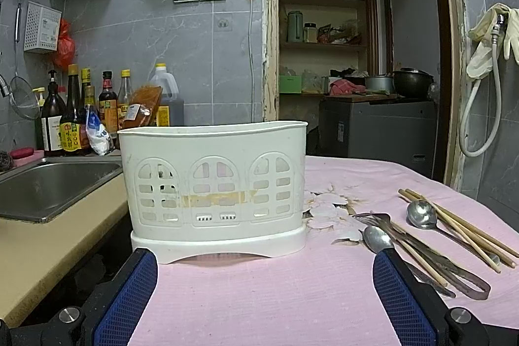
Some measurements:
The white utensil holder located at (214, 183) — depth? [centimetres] 27.0 centimetres.
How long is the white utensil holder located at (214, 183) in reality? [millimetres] 176 millimetres.
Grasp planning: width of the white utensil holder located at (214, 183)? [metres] 0.119 metres.
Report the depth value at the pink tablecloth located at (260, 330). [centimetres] 19.0 centimetres.
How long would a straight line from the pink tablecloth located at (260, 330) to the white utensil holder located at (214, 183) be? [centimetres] 13.5 centimetres.
